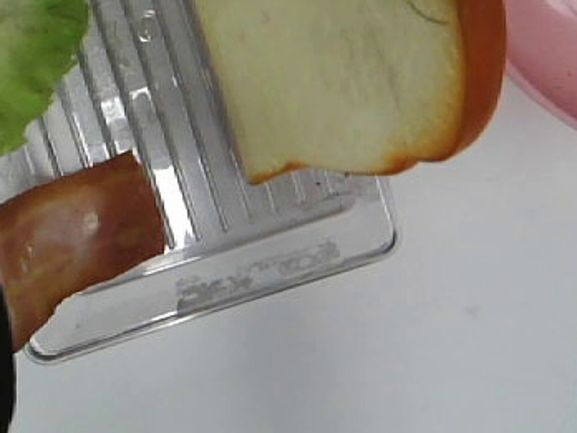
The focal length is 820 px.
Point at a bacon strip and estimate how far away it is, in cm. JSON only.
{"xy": [70, 234], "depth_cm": 30.7}
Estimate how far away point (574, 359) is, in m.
0.340
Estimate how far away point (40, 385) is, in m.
0.325
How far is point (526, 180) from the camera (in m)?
0.333
